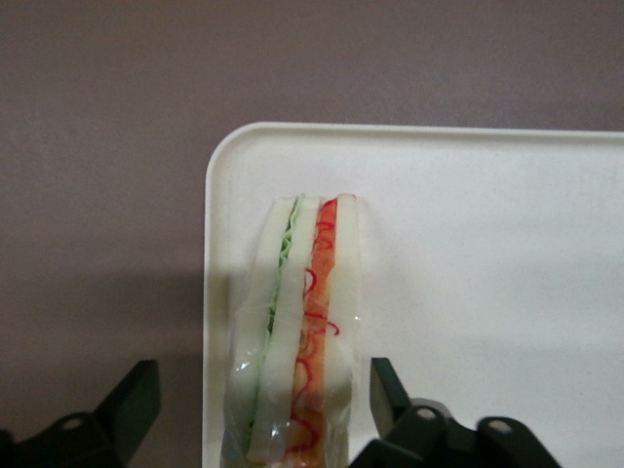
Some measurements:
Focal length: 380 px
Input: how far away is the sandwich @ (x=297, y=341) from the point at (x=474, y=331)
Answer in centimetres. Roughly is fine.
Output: distance from the point at (x=474, y=331) to the sandwich @ (x=297, y=341) is roughly 12 centimetres
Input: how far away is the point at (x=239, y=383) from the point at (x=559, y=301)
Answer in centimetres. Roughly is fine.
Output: distance from the point at (x=559, y=301) to the point at (x=239, y=383) is roughly 19 centimetres
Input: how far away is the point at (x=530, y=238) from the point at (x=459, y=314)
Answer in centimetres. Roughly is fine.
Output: distance from the point at (x=459, y=314) to the point at (x=530, y=238) is roughly 6 centimetres
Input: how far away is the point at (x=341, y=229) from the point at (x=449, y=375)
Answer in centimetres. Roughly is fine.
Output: distance from the point at (x=449, y=375) to the point at (x=341, y=229) is roughly 11 centimetres
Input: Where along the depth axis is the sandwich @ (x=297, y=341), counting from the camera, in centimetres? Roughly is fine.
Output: The range from the camera to the sandwich @ (x=297, y=341) is 16 centimetres.
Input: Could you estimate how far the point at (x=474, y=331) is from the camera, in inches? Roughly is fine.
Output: The point at (x=474, y=331) sits 9 inches from the camera.
